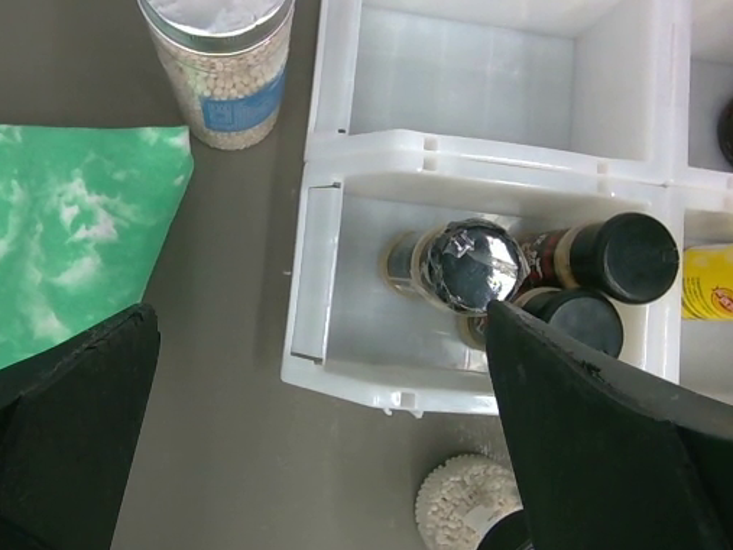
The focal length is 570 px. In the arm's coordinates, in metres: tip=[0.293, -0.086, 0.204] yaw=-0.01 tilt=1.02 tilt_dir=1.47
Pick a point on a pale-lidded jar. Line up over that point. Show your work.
Pale-lidded jar: pixel (217, 18)
Where the gripper would land: (285, 321)
Gap right in the picture ≈ -0.031 m
Gap up in the picture ≈ 0.101 m
Picture right, in the arm's axes = (cos(yaw), sin(yaw)) = (cos(-0.01), sin(-0.01)) = (1.000, -0.010)
Picture up, in the arm's axes = (-sin(yaw), cos(yaw)) = (0.010, 1.000)
Move = gap right · picture right + gap up · picture up = -0.031 · (1.000, -0.010) + 0.101 · (0.010, 1.000) = (-0.030, 0.101) m
Goal = tip + move = (0.293, -0.086) + (-0.030, 0.101) = (0.263, 0.015) m
Distance to move = √((-0.030)² + 0.101²) = 0.105 m
Already lined up (within 0.02 m)? 0.105 ≥ 0.02, so no
